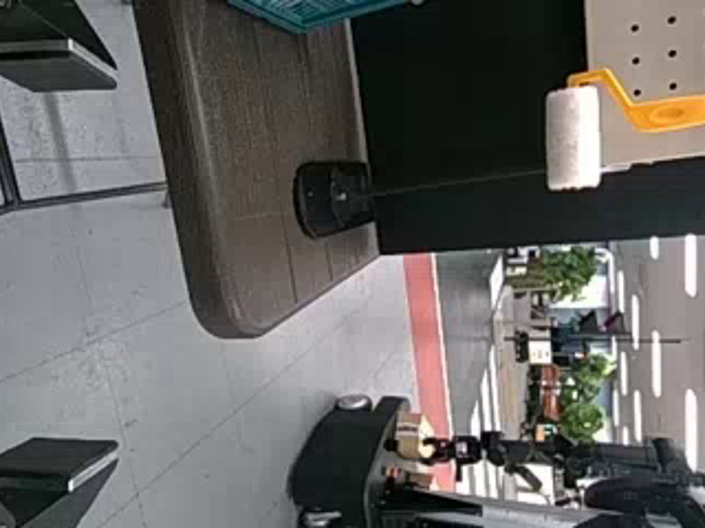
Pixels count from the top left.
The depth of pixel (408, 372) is 120.2 inches.
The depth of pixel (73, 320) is 39.6 inches.
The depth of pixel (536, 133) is 20.2 inches.
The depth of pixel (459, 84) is 20.9 inches.
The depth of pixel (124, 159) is 44.1 inches.
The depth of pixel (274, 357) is 66.0 inches.
